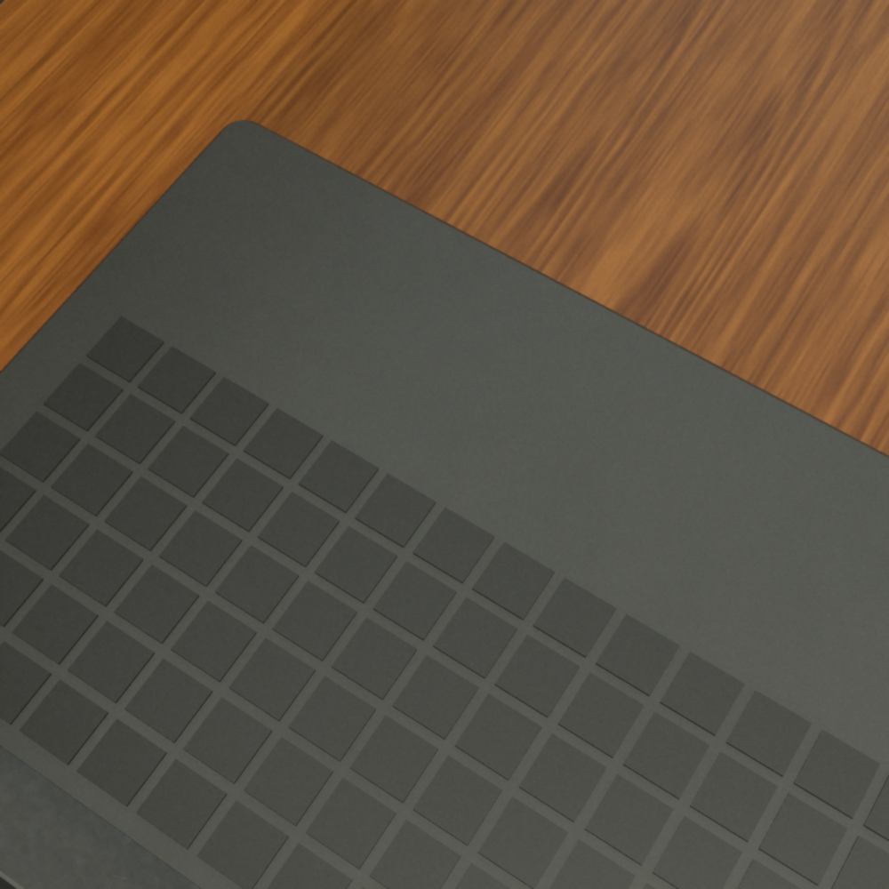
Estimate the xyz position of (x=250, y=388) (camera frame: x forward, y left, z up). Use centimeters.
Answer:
(39.6, 5.6, 1.6)

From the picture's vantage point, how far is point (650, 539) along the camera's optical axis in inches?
14.73

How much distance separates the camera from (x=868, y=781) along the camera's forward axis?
0.343m

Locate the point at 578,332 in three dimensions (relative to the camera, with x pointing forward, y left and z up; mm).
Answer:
(404, -39, 33)

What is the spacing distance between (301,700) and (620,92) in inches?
9.17

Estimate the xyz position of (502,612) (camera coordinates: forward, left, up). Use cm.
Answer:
(36.5, -1.5, -4.4)

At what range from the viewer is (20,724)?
352mm

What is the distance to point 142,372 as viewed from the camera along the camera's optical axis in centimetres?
39.9

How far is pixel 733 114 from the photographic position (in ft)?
1.497

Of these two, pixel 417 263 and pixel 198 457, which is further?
pixel 417 263

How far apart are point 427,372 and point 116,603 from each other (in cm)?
10.8

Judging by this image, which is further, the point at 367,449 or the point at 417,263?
the point at 417,263

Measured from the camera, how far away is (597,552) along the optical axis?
0.372m

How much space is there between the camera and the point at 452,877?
0.334 meters

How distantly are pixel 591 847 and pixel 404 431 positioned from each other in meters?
0.124

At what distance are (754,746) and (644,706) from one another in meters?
0.029

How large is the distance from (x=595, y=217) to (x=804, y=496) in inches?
4.57

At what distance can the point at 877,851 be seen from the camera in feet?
1.100

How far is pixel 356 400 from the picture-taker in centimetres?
39.4

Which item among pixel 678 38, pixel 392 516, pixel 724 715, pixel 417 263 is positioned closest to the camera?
pixel 724 715

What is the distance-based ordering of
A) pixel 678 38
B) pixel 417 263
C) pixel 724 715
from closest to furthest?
pixel 724 715, pixel 417 263, pixel 678 38

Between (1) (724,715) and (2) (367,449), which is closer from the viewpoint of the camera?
(1) (724,715)

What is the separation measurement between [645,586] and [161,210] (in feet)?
0.617
